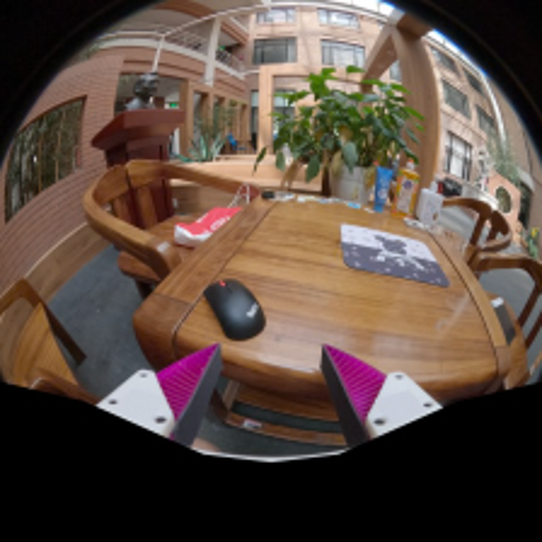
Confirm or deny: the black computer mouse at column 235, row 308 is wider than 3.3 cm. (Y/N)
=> Y
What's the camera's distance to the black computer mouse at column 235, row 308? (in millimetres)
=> Roughly 245 mm from the viewpoint.
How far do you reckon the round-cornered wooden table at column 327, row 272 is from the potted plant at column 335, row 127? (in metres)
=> Best guess: 0.924 m.
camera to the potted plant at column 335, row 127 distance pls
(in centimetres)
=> 86.2 cm.
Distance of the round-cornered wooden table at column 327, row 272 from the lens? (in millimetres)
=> It's about 353 mm away.
